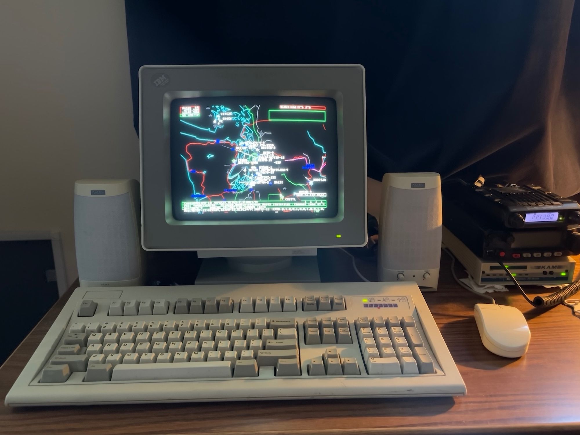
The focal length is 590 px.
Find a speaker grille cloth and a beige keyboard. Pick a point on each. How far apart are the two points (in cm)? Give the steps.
Speaker grille cloth: pixel (105, 238), depth ≈ 88.5 cm
Beige keyboard: pixel (239, 345), depth ≈ 72.7 cm
Gap across the image ≈ 24.9 cm
Depth gap = 88.5 - 72.7 = 15.8 cm
Straight-line distance = sqrt(gap across the image^2 + depth gap^2) = sqrt(24.9^2 + 15.8^2) = 29.5 cm
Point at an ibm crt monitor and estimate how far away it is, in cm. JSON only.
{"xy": [254, 166], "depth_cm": 89.0}
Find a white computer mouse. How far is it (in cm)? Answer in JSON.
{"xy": [502, 329], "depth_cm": 76.9}
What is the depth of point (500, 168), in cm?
110.4
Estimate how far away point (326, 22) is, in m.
1.03
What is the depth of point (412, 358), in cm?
70.7
